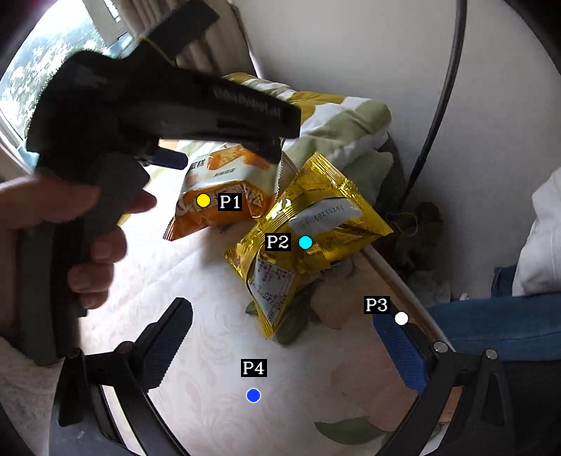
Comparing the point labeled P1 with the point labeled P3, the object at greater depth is the point labeled P1.
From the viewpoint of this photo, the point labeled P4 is 0.138 m away.
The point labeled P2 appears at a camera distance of 0.135 m.
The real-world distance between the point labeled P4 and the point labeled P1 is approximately 0.168 m.
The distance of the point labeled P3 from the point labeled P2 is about 0.074 m.
